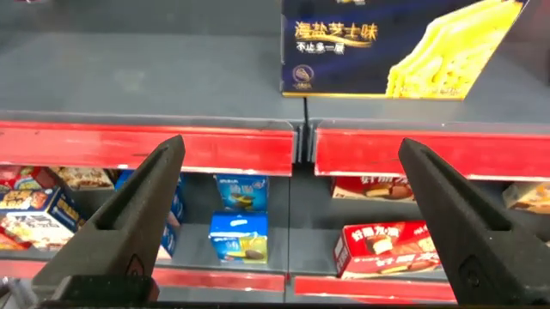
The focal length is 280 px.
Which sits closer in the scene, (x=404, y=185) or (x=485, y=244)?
(x=485, y=244)

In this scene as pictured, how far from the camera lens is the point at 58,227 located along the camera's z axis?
1.616 ft

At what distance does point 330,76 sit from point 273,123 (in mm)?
62

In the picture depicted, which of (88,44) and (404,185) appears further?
(404,185)

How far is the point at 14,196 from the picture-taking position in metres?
0.474

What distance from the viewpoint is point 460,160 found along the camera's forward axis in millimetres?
233

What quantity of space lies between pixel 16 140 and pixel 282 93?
0.771 ft

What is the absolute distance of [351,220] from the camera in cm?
60.4

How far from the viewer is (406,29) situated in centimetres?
20.3

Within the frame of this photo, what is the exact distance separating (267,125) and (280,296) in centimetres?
47.0

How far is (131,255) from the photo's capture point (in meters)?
0.076

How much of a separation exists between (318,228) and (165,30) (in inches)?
18.15

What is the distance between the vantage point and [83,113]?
241 millimetres

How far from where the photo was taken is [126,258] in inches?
2.88

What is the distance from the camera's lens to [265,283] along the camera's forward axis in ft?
1.820

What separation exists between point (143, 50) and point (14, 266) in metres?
0.568

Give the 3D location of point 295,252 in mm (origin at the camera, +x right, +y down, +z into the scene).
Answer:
(43, 199, 565)

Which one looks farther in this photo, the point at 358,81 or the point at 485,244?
the point at 358,81

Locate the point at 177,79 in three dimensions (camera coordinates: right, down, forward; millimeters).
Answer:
(-93, -72, 271)

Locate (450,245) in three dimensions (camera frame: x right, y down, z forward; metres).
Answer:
(0.056, 0.029, 0.088)

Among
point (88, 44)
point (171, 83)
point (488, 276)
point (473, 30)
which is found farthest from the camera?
point (88, 44)

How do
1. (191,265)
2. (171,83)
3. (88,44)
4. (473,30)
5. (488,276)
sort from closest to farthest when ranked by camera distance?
(488,276)
(473,30)
(171,83)
(88,44)
(191,265)

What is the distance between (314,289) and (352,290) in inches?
2.92
